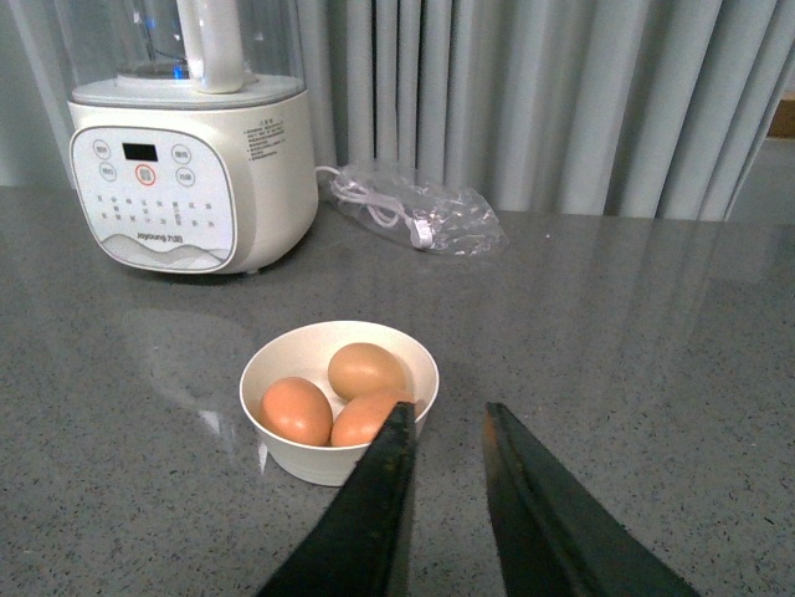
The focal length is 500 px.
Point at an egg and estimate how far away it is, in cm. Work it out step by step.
Location: (293, 407)
Opposite edges: (261, 400), (332, 418)
Apparent size = √((332 − 261)² + (418 − 400)²) = 73 px
Real size ≈ 4.4 cm
Depth = focal length × real size / apparent size = 500 × 4.4 / 73 = 30.1 cm
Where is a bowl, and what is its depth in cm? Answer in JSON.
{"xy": [302, 353], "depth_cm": 34.4}
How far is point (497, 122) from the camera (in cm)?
67.9
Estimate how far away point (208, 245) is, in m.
0.45
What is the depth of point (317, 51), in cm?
61.8
